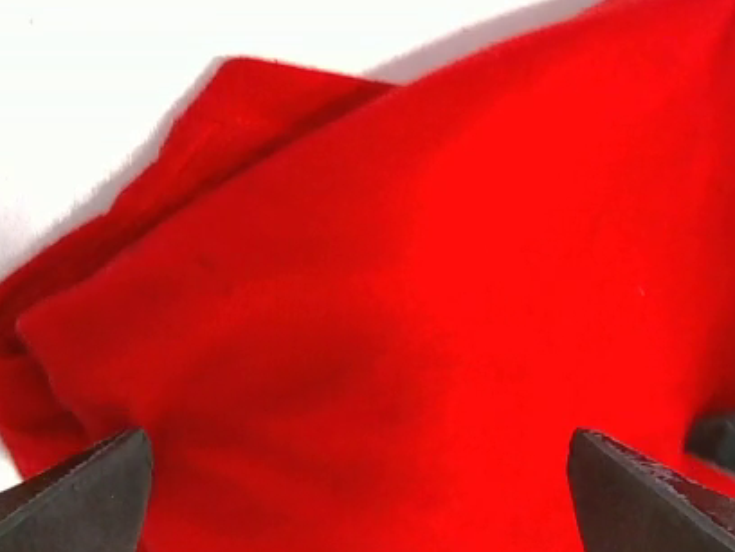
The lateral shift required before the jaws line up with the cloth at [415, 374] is 1.4 cm to the right.
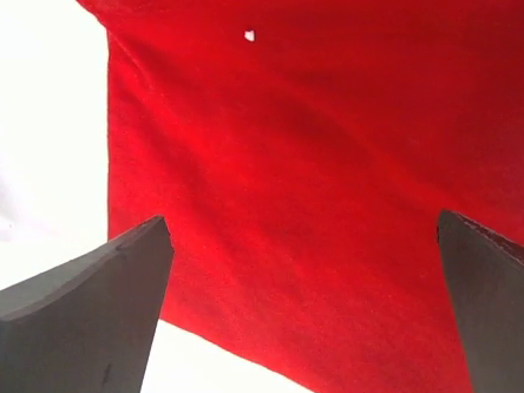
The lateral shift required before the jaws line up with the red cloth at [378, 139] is 3.1 cm to the right.
